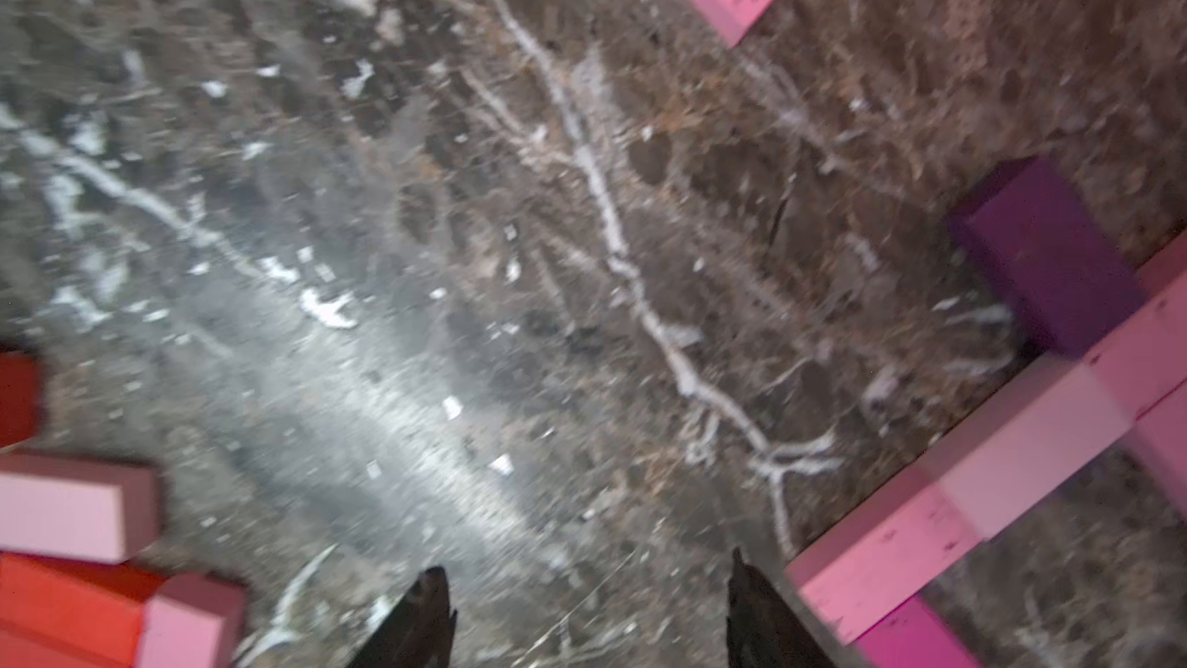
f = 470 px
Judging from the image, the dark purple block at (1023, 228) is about 6.3 centimetres long.
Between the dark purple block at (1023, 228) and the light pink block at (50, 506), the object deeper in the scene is the light pink block.
